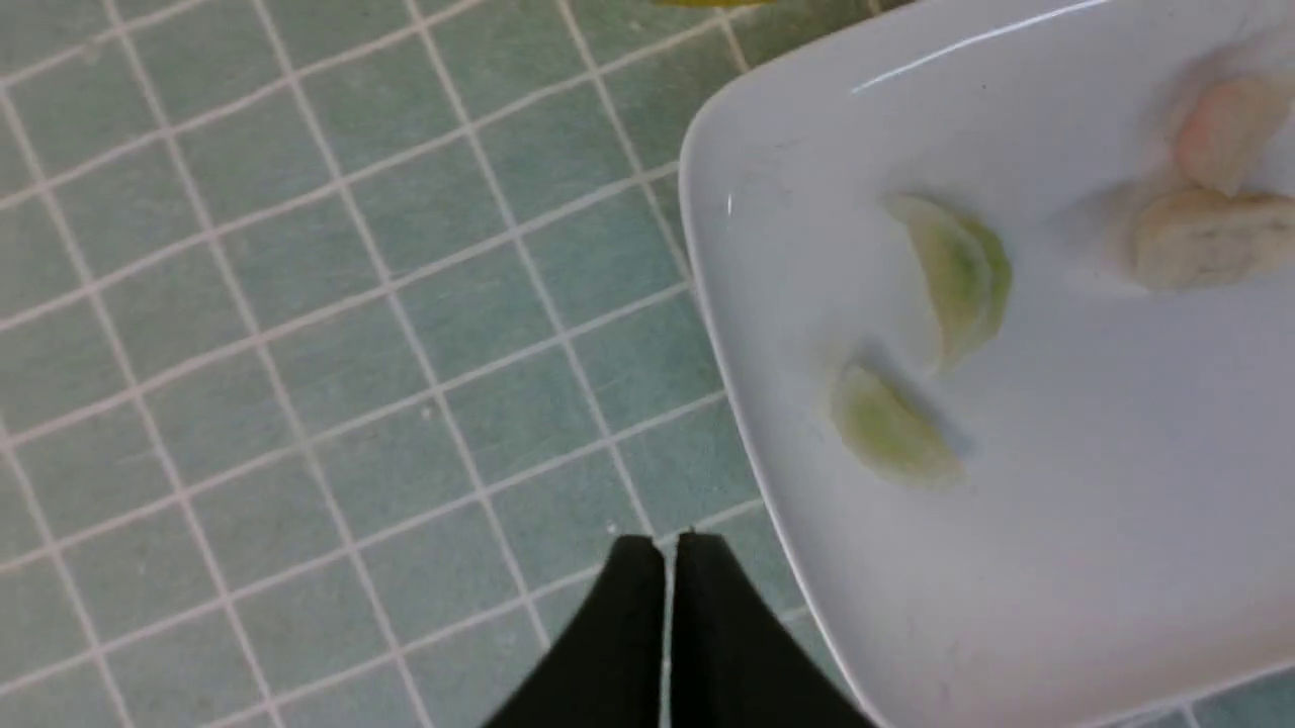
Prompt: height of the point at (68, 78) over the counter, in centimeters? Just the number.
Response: 0.0

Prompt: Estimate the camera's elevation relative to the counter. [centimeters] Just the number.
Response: 31.4

